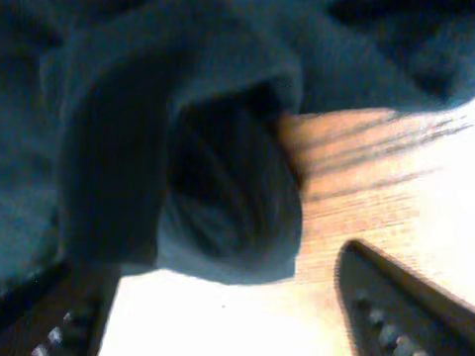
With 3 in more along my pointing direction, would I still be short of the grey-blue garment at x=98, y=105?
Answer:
No
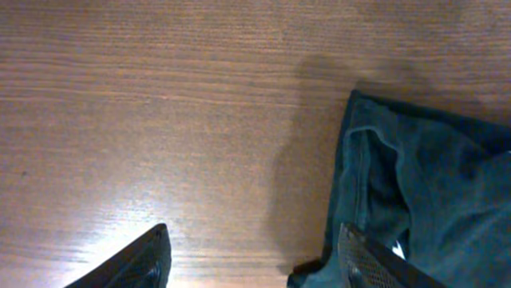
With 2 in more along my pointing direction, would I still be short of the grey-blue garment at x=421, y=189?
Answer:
Yes
